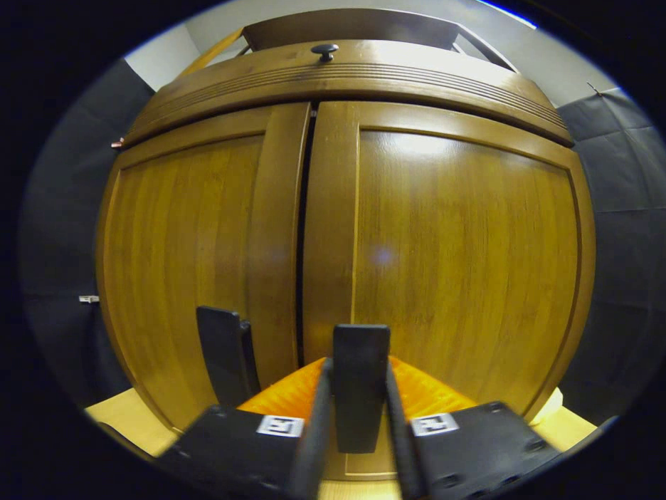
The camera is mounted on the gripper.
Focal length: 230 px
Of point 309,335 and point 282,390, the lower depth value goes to point 282,390.
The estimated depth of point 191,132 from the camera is 6.2 in.
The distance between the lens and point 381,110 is 5.5 in.
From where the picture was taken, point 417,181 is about 5.5 in away.
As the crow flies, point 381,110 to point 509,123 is 5.1 in.
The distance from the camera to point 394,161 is 5.5 in.
